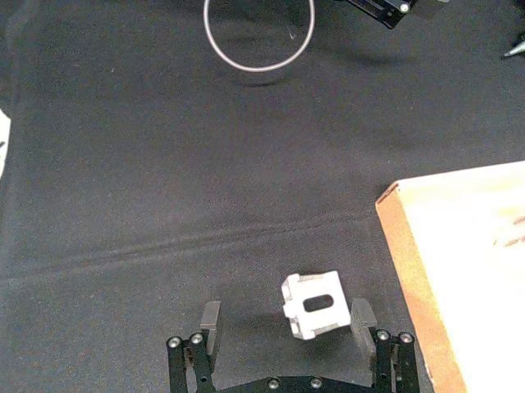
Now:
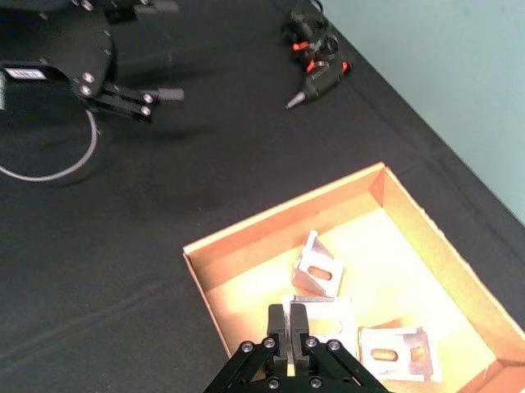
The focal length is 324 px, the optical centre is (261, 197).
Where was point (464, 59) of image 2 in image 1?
out of view
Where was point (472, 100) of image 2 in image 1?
out of view
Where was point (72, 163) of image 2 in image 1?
[262, 64]
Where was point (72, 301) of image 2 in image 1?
[254, 205]
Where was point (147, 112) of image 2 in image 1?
[405, 10]
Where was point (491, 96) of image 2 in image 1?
out of view
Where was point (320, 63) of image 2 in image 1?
out of view
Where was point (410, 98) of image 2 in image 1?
out of view
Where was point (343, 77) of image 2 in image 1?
out of view
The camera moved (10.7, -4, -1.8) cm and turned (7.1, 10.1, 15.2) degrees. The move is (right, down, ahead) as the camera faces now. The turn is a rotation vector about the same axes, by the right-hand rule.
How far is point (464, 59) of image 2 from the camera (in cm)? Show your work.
Same point in image 1: out of view, so can't triangulate
Depth ≈ 60.1 cm
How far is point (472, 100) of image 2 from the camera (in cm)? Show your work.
Same point in image 1: out of view, so can't triangulate
Depth ≈ 61.5 cm
